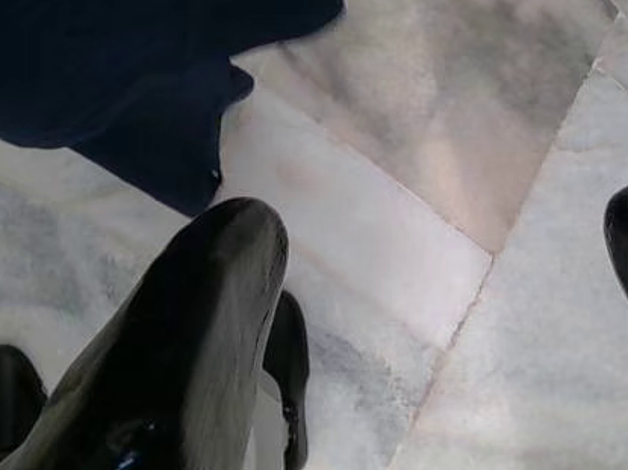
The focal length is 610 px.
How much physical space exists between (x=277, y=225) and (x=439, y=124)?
55.0 centimetres

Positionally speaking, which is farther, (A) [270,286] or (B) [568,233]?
(B) [568,233]

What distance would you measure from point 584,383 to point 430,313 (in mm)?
170

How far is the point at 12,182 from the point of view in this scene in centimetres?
65.8

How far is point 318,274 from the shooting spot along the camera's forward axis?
63.3 centimetres

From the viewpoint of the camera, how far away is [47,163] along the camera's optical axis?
655mm

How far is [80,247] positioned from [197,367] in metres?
0.63

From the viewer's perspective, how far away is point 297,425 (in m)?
0.60

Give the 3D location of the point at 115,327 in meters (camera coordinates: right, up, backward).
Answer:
(-0.021, -0.010, -0.067)

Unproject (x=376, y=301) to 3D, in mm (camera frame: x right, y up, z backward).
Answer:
(63, -67, -629)

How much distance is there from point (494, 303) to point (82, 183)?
442 mm

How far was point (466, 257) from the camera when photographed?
0.62m

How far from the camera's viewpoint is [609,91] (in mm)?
604

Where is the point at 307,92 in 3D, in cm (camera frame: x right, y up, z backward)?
(-0.6, 14.8, -63.3)

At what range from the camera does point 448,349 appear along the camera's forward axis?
2.045 ft

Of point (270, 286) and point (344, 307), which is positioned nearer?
point (270, 286)

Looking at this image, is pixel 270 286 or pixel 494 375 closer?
pixel 270 286

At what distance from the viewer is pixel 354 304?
631mm

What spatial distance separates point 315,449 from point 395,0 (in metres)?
0.47

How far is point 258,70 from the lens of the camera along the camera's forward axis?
2.089ft

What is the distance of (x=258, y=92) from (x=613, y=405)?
0.48m
